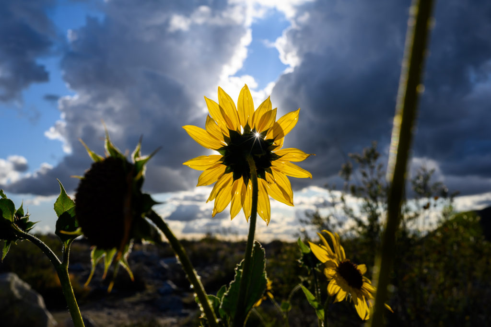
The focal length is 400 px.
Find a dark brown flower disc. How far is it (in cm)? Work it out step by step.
Position in the image: (103, 202)
Opposite edges: (98, 247), (109, 157)
Span in pixels = sqrt((109 - 98)^2 + (247 - 157)^2) = 91 px
True span: about 4.9 cm
Distance = focal length * true span / span in pixels = 400 * 4.9 / 91 = 21.5 cm
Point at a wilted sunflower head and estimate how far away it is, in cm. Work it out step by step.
Position in the image: (113, 204)
Opposite edges: (104, 274), (107, 134)
Span in pixels = sqrt((107 - 104)^2 + (274 - 134)^2) = 140 px
True span: about 7.6 cm
Distance = focal length * true span / span in pixels = 400 * 7.6 / 140 = 21.7 cm
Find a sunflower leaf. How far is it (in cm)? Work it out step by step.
Position in the image: (252, 286)
Opposite edges: (229, 317), (263, 249)
Span in pixels = sqrt((263 - 229)^2 + (317 - 249)^2) = 76 px
True span: about 4.6 cm
Distance = focal length * true span / span in pixels = 400 * 4.6 / 76 = 24.2 cm
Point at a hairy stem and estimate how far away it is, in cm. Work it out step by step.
Position in the image: (186, 268)
Opposite edges: (152, 210), (218, 325)
Span in pixels = sqrt((218 - 152)^2 + (325 - 210)^2) = 133 px
True span: about 6.5 cm
Distance = focal length * true span / span in pixels = 400 * 6.5 / 133 = 19.5 cm
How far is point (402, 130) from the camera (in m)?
0.107
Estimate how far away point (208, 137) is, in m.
0.329
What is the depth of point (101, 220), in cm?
21.1
